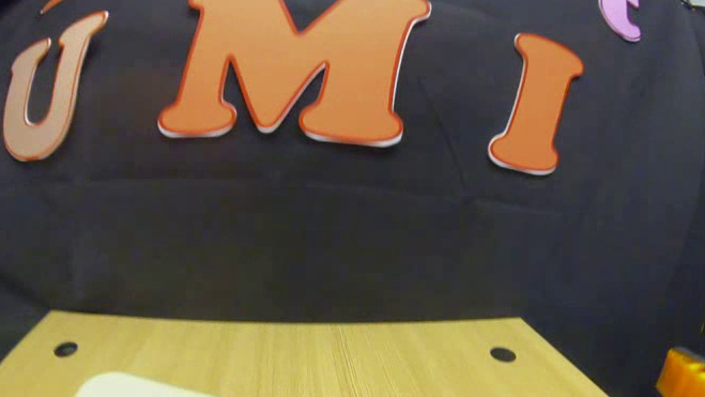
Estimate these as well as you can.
sensor-to-black cloth wall seen at [349, 241] distance: 24.0 inches
the spot at [658, 232] z distance from camera: 25.3 inches
distance the black cloth wall seen at [349, 241] to the spot at [556, 200]: 17.1 inches
deeper object, the spot at [399, 144] vs the spot at [397, 278]: the spot at [397, 278]
the spot at [234, 285] vs the spot at [226, 133] closest: the spot at [226, 133]
